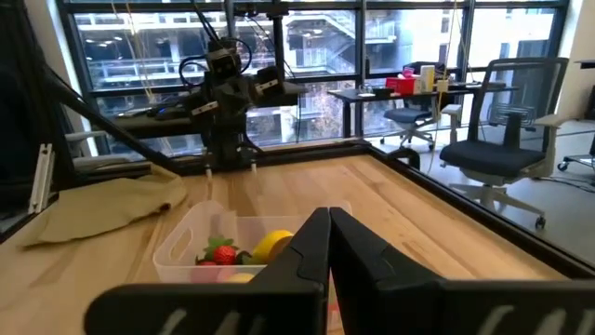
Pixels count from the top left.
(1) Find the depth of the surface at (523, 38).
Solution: 4.33 metres
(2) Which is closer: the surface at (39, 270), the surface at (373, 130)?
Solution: The surface at (39, 270)
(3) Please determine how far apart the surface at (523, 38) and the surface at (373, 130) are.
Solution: 2.68 metres
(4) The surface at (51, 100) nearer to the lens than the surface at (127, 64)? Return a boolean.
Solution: True
